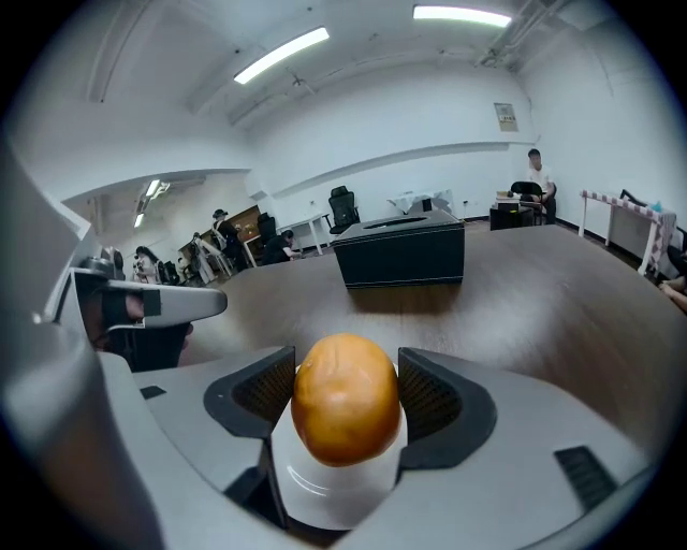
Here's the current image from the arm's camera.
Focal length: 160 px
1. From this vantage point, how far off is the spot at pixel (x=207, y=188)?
Close to 373 centimetres.
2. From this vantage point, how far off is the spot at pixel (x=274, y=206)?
Close to 352 centimetres.
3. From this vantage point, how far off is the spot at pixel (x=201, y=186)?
Close to 373 centimetres.
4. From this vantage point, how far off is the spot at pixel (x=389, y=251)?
Close to 25 centimetres.
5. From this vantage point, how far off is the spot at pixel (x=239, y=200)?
Close to 369 centimetres.
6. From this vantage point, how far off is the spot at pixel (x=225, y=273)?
Close to 440 centimetres.
